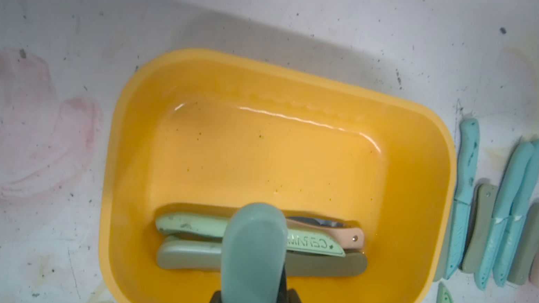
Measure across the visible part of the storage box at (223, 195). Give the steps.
Physical size ≈ 24.2 cm
Edges: (105, 173), (443, 238)
Size in pixels = √((443 − 105)² + (238 − 173)²) = 344 px
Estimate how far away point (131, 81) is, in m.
0.128
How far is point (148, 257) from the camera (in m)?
0.180
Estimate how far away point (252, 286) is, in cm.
8.6
